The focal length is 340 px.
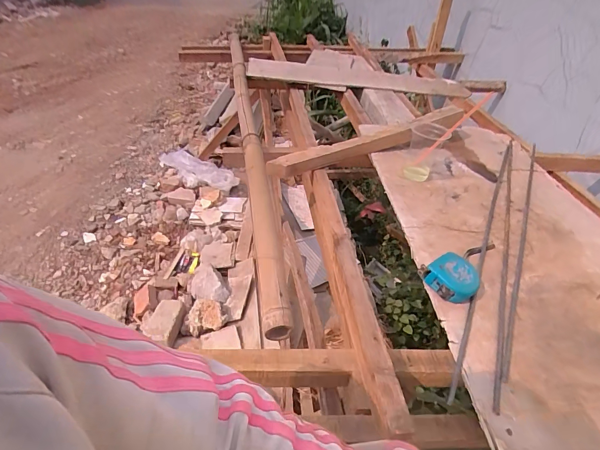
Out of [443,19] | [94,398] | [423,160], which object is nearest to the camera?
[94,398]

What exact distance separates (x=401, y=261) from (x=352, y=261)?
6.806 feet

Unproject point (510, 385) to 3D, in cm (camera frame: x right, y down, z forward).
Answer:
(28.1, 21.5, 45.9)

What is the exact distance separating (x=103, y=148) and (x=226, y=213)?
959mm

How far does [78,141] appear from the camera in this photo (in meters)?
2.228

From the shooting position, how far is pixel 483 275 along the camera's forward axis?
1.991ft

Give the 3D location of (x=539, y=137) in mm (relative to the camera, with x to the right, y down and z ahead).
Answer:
(1093, -402, 1571)

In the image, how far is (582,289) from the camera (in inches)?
23.76

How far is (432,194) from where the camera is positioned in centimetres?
78.3

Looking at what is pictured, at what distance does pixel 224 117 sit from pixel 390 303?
1477 millimetres

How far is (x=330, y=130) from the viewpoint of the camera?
211.6 centimetres

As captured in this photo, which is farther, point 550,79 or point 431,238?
point 550,79

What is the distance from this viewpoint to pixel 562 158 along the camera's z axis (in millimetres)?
1151

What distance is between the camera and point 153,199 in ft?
6.575

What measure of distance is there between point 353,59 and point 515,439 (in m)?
1.463

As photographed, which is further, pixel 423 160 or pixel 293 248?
pixel 293 248

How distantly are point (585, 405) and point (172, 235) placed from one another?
176.2 centimetres

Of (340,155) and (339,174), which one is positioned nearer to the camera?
(340,155)

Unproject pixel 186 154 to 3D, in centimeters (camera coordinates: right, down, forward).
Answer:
(-67.5, -41.6, 204.1)

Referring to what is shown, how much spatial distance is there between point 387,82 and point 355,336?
101.0 centimetres

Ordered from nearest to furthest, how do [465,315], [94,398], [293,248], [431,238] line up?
1. [94,398]
2. [465,315]
3. [431,238]
4. [293,248]

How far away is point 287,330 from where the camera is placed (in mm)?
552

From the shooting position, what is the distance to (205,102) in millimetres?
2549
